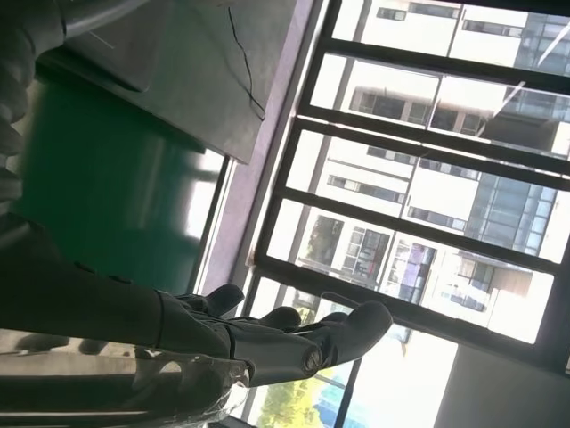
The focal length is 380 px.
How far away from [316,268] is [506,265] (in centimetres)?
112.6

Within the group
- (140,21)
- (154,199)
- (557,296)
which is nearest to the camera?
(140,21)

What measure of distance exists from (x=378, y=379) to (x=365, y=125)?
1.62 metres

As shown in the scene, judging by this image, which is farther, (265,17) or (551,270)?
(551,270)

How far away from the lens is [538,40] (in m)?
2.29

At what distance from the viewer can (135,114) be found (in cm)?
47.7

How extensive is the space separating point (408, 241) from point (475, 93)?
1.01 metres

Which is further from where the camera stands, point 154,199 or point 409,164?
point 409,164

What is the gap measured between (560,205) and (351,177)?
47.40 inches

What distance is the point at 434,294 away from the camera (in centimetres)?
229.5

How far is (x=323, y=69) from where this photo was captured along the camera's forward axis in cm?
276.7

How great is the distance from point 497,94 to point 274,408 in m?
2.39

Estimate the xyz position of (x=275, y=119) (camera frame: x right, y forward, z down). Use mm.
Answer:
(-64, 2657, -648)

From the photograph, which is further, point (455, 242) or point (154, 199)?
point (455, 242)

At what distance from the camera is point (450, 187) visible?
2.36 m

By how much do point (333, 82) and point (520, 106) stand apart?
1.19m

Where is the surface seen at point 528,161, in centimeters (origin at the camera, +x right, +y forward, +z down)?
(142.4, 222.7, -30.5)

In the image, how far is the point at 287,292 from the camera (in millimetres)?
2568

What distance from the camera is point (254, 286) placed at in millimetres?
2646

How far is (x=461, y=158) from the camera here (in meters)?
2.36

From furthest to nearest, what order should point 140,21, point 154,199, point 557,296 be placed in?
point 557,296 > point 154,199 > point 140,21

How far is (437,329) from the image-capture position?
2.24 metres

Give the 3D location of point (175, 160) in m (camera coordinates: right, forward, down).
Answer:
(-0.168, 0.587, -0.082)
